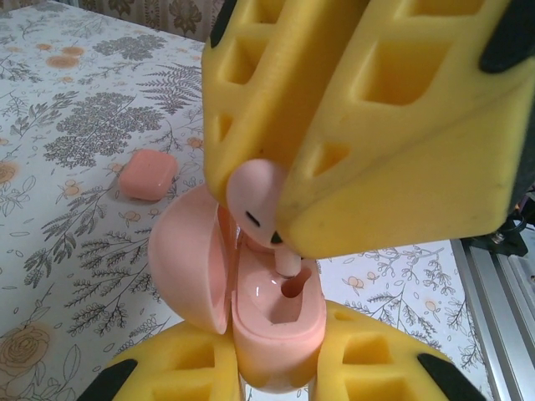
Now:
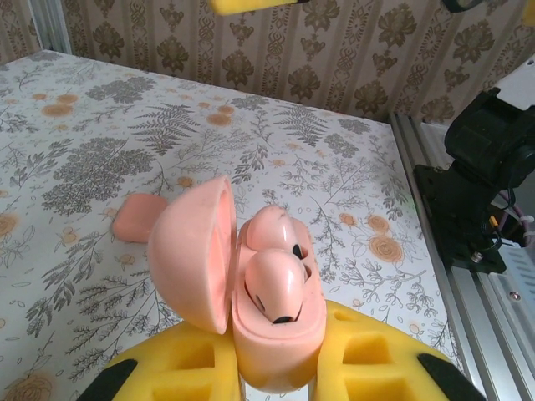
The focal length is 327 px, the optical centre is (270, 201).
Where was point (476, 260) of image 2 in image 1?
[496, 241]
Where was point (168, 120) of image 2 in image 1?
[179, 80]
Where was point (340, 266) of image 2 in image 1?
hidden
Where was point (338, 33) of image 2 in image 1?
out of view
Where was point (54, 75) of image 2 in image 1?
[60, 27]
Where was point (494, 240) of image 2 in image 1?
[516, 221]
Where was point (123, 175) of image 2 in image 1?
[130, 131]
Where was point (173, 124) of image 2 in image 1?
[184, 85]
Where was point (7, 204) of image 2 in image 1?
[7, 152]
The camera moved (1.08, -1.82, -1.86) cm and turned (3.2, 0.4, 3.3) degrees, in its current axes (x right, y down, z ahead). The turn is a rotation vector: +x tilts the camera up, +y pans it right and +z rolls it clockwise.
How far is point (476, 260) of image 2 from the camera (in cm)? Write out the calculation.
Same point in image 1: (496, 241)
Lens distortion: small
With the camera's turn undone = (496, 241) rotated by (-3.2, -0.4, -3.3) degrees = (497, 246)
Parallax in x = 497 − 476 = 21 px
Pixels from centre = 497 − 270 = 227 px
Depth = (focal length × move right − pixels from centre × move ahead) / parallax = (327 × 1.08 − 227 × (-1.86)) / 21 = (353.16 − (-422.22)) / 21 = 775.38 / 21 = 36.9 cm
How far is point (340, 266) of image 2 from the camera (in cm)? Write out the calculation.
Same point in image 1: hidden, so can't triangulate
Estimated depth ≈ 33.6 cm
